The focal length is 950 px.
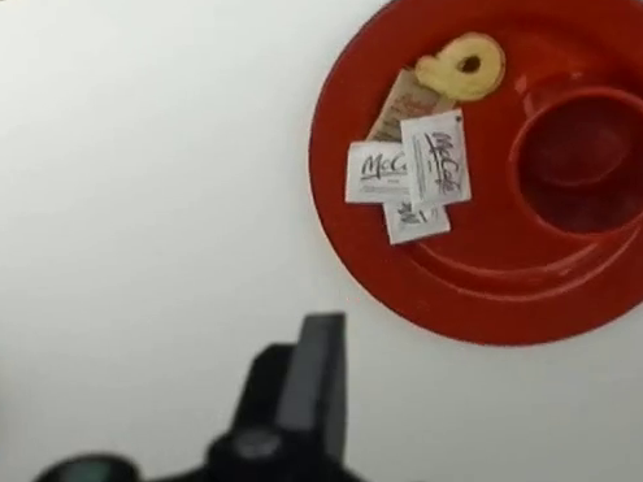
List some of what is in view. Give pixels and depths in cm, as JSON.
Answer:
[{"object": "cookie", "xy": [465, 68], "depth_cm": 58.8}, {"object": "small red cup", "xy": [590, 163], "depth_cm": 59.6}, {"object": "red plate", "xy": [500, 312], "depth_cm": 64.3}]

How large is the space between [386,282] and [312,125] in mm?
117

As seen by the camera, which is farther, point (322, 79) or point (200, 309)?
point (200, 309)

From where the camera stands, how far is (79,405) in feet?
2.438

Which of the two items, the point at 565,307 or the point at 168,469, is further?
the point at 168,469

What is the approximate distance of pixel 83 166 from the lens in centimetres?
66.9

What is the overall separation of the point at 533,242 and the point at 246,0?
242 mm

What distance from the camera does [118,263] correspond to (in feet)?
2.271

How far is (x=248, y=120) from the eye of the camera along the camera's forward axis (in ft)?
2.089

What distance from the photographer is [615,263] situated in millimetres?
616

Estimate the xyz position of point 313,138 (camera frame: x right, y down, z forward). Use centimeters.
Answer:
(-0.4, -6.7, 62.7)

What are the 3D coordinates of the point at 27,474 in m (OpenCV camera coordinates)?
(-0.227, 0.183, 0.774)

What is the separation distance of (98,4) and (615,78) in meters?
0.330

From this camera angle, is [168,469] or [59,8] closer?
[59,8]

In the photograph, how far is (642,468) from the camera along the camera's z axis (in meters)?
0.682

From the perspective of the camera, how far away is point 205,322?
27.50 inches

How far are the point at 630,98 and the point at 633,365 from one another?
0.224 m

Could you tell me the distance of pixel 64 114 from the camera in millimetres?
658
